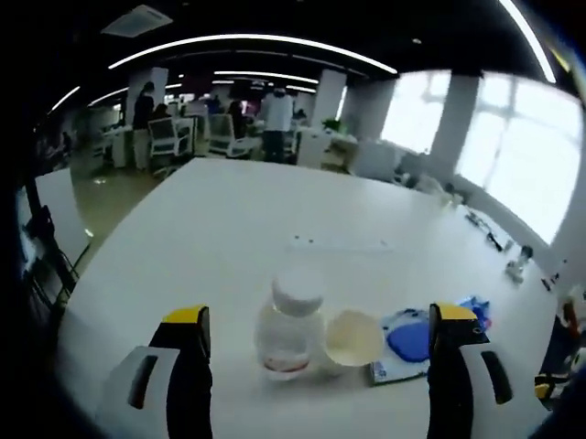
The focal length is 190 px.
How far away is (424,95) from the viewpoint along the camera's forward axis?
2.625 m

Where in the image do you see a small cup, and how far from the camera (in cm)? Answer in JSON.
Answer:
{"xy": [353, 337], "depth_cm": 18.0}

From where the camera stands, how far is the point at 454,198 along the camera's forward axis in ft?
3.601

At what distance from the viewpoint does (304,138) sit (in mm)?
2851

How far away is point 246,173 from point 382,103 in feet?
16.024

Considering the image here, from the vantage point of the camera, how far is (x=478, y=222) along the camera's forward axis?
0.942 meters

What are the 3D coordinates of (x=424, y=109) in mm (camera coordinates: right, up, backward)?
(2118, 2177, -2707)

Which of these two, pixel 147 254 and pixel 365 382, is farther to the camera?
pixel 147 254

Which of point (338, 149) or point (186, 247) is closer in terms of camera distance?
point (186, 247)

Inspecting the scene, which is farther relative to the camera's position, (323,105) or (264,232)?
(323,105)

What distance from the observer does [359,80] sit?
495.6 cm

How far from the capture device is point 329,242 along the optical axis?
0.449 meters

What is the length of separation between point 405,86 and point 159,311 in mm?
4921

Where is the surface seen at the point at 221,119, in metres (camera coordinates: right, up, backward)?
(-1.170, 1.373, -2.047)

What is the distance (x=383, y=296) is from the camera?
33.5 centimetres

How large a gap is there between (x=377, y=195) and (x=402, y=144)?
3447 millimetres

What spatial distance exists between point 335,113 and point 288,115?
3.474 meters

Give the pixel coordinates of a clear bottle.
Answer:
(289, 325)

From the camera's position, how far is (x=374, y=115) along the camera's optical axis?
174.51 inches
